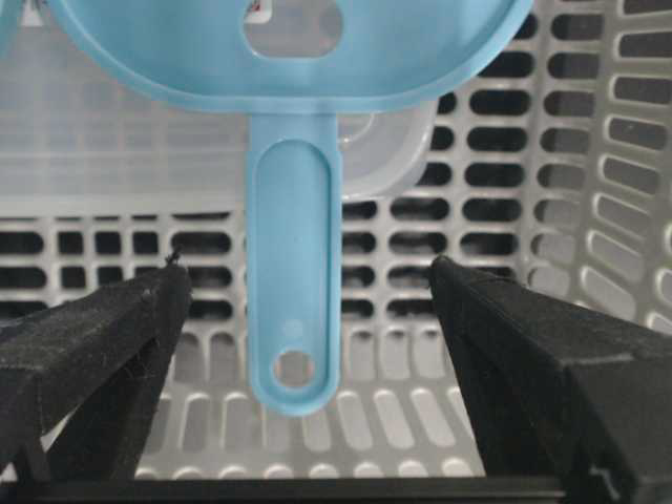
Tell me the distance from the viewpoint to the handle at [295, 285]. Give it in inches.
7.1in
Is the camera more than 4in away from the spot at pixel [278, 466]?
yes
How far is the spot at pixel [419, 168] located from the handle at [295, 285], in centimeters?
4.7cm
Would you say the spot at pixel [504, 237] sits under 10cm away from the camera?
no
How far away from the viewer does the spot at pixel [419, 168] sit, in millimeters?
183mm
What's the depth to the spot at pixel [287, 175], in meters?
0.175m
